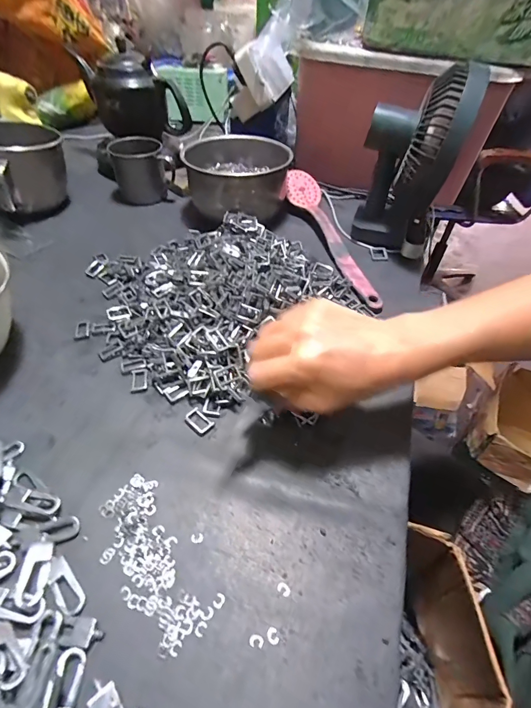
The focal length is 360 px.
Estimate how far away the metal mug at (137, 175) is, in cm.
61.6
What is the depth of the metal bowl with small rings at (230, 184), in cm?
57.4
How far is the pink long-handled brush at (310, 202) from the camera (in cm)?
52.4
